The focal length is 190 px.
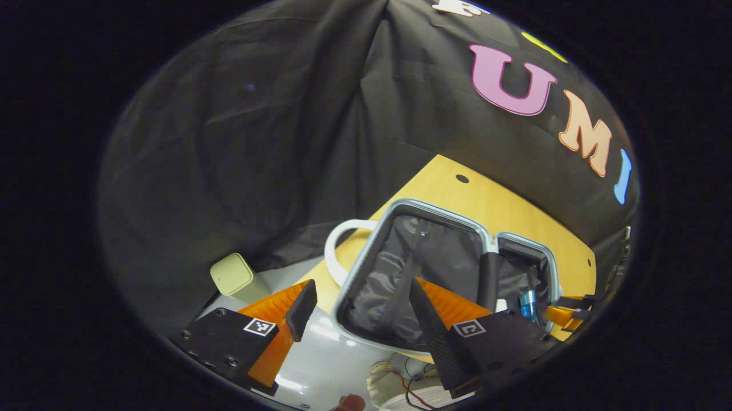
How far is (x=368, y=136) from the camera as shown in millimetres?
762

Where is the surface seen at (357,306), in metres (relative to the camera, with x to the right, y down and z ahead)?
(-0.013, 0.145, 0.208)

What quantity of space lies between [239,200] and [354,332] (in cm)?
55.6

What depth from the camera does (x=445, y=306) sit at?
3.55 inches

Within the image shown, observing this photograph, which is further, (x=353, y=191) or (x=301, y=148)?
(x=353, y=191)

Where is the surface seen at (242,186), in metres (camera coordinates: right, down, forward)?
(-0.392, -0.080, 0.476)

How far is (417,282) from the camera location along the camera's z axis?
0.430 ft

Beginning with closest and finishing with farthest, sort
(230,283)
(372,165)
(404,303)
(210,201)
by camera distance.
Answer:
(404,303), (210,201), (230,283), (372,165)

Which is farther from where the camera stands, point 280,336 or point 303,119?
point 303,119

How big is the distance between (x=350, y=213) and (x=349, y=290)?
0.787 m

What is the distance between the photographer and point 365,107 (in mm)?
656

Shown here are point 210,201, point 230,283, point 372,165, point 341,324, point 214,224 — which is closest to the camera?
point 341,324

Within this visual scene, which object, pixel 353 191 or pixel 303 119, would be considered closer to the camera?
pixel 303 119

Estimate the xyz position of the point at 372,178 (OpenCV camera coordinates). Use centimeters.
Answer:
(2.7, -17.9, 93.3)

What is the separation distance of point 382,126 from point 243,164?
57.8 centimetres

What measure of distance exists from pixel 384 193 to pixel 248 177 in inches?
26.98

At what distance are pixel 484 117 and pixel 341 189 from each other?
0.715m

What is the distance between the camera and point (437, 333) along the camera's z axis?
71 mm

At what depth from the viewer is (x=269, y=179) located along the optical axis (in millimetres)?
547

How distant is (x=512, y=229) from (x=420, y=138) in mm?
550

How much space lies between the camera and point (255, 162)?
1.528ft

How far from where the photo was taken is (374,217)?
1.294 feet

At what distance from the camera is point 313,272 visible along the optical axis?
272mm
